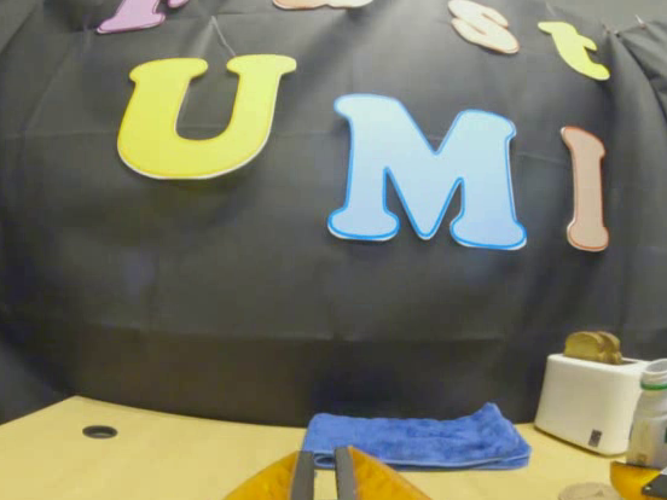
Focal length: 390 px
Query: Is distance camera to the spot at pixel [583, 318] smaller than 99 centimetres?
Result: Yes
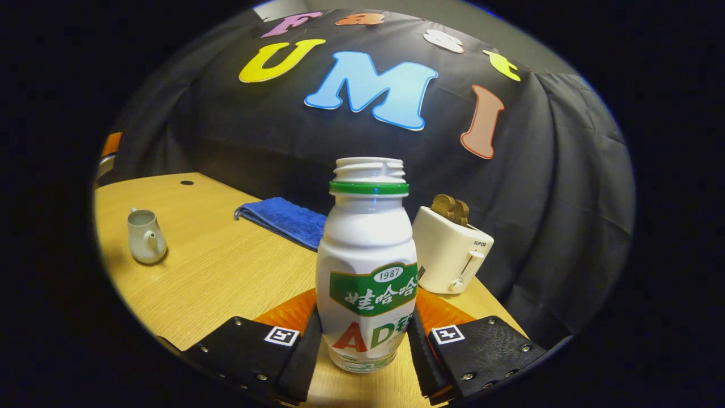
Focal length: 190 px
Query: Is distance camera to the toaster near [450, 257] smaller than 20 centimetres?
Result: No
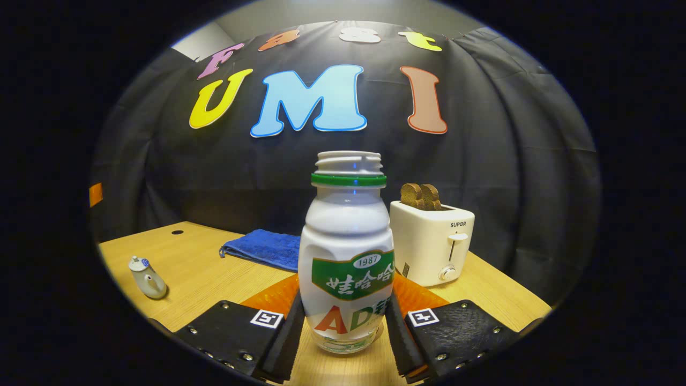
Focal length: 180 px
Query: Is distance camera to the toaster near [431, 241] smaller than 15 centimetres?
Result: No
